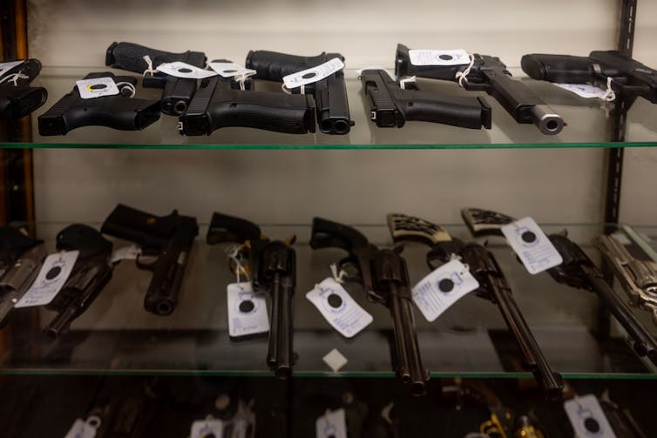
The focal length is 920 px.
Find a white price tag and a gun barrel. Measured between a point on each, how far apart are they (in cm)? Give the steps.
White price tag: pixel (443, 289), depth: about 98.4 cm
Gun barrel: pixel (526, 341), depth: about 90.8 cm
Offset in the image plane: about 8.6 cm
Depth offset = 98.4 - 90.8 = 7.6 cm
Total distance = sqrt(offset in the image plane^2 + depth offset^2) = sqrt(8.6^2 + 7.6^2) = 11.5 cm
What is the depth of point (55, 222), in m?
1.145
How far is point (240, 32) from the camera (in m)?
1.076
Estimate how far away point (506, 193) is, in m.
1.153
